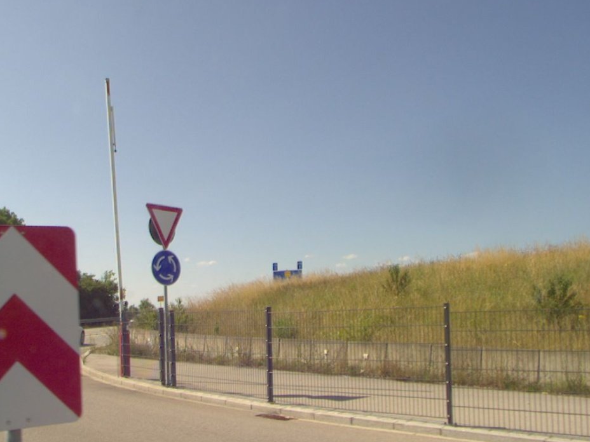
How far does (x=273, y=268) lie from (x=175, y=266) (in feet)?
209

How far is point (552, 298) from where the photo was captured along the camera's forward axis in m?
15.8

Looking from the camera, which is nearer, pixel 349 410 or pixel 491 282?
pixel 349 410

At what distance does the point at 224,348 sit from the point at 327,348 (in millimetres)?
3564

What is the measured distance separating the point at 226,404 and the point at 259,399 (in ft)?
2.94

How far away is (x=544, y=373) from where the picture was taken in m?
11.6

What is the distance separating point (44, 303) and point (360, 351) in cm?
1218

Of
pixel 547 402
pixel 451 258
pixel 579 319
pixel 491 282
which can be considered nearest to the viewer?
pixel 547 402

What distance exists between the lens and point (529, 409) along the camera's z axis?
9.23 meters

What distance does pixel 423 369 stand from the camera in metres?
12.7

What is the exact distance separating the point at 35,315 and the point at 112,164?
10757 millimetres

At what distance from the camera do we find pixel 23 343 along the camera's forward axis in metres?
2.10

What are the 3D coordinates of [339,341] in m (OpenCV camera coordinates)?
(0.98, 2.60, 14.15)

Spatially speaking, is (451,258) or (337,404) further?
(451,258)

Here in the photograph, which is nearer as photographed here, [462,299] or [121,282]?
[121,282]

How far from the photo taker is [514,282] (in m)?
19.5

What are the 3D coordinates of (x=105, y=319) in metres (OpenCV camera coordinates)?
(-0.82, 0.40, 2.58)

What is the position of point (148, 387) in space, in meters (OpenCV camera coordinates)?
(-2.50, 2.73, 10.27)

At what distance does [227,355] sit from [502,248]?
12.8 m

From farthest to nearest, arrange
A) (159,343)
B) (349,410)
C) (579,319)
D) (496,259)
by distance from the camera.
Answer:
(496,259) > (159,343) > (579,319) > (349,410)

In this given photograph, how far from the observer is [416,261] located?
1056 inches

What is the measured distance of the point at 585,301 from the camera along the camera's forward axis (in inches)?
630

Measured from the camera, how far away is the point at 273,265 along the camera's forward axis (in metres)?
74.3
